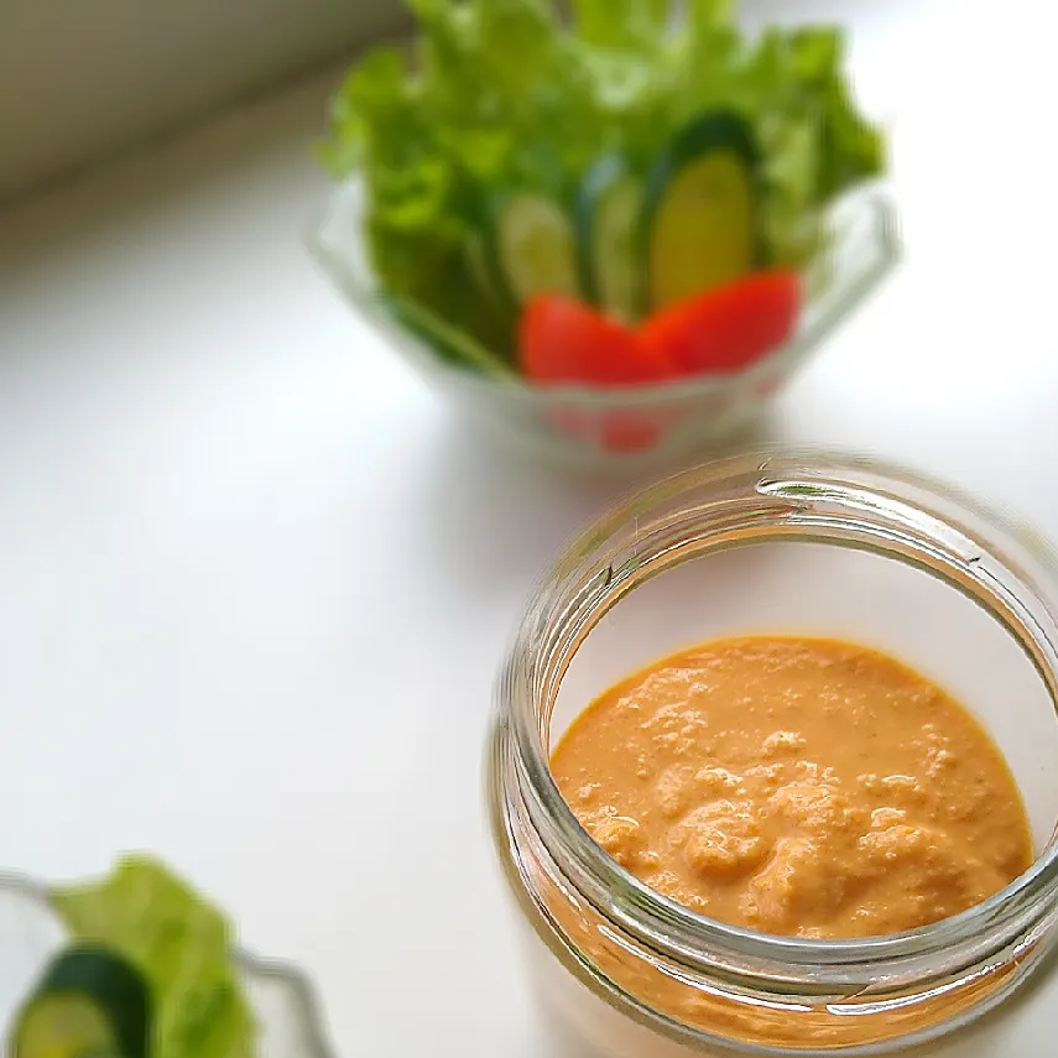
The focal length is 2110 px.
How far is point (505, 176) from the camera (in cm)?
38.6
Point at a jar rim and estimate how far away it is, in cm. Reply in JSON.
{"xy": [881, 530], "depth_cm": 30.8}
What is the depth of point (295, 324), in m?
0.41
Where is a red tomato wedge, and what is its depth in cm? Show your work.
Location: (725, 323)
Opposite edges: (655, 350), (801, 297)
Span in the image = √((801 - 655)² + (350 - 297)²) = 155 px
Physical span ≈ 2.7 cm
Depth = focal length · physical span / span in the image = 2110 · 2.7 / 155 = 36.8 cm
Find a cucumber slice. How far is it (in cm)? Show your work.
Location: (702, 209)
Opposite edges: (678, 301), (725, 111)
Span in the image = √((725 - 678)² + (301 - 111)²) = 196 px
Physical span ≈ 3.5 cm
Depth = focal length · physical span / span in the image = 2110 · 3.5 / 196 = 37.7 cm
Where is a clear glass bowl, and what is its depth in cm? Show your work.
Location: (632, 407)
Opposite edges: (405, 355), (884, 275)
Span in the image = √((884 - 405)² + (355 - 275)²) = 486 px
Physical span ≈ 8.6 cm
Depth = focal length · physical span / span in the image = 2110 · 8.6 / 486 = 37.3 cm
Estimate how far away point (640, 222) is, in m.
0.38
